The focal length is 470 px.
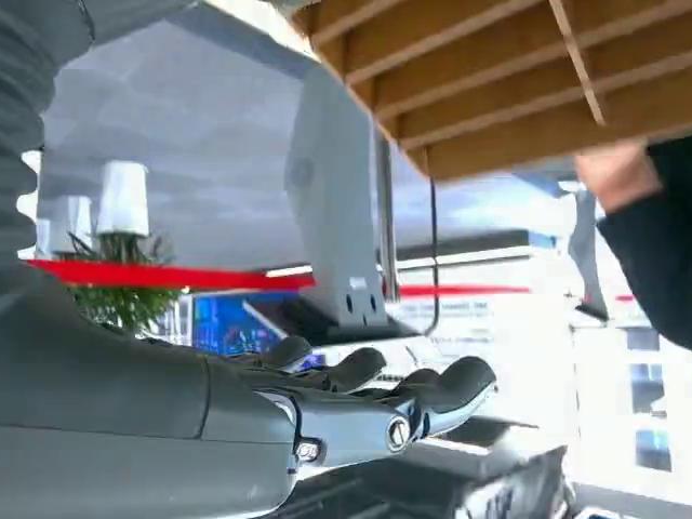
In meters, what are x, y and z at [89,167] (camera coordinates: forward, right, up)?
(2.889, -1.590, 0.573)

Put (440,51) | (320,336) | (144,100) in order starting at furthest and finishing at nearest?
(144,100), (320,336), (440,51)

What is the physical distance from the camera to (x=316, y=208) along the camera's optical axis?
4.649 ft

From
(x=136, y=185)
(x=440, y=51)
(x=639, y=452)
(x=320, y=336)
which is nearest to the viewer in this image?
(x=440, y=51)

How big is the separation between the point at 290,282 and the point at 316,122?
0.504 metres

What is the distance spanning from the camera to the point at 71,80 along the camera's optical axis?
184.9 centimetres

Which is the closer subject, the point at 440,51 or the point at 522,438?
the point at 440,51

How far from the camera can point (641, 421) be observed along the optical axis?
203.07 inches

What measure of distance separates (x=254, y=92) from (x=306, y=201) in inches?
32.78

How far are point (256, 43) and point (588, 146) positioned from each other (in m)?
1.644

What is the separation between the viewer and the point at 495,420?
5.604 meters

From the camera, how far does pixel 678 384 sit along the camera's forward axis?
5.007 m

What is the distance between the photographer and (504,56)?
8.09 inches

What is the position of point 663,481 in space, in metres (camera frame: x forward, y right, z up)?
(4.954, 3.419, -2.396)

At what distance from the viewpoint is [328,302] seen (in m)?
1.363

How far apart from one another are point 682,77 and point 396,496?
6.043m

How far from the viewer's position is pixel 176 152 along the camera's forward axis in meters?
2.750

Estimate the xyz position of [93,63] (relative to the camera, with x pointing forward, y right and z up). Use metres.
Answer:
(1.728, -0.936, 0.728)

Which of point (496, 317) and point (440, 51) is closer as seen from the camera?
point (440, 51)

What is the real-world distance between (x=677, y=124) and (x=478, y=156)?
0.093 metres

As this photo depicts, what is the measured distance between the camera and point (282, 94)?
2.048 metres

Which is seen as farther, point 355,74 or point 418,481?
point 418,481

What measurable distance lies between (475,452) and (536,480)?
2523 mm
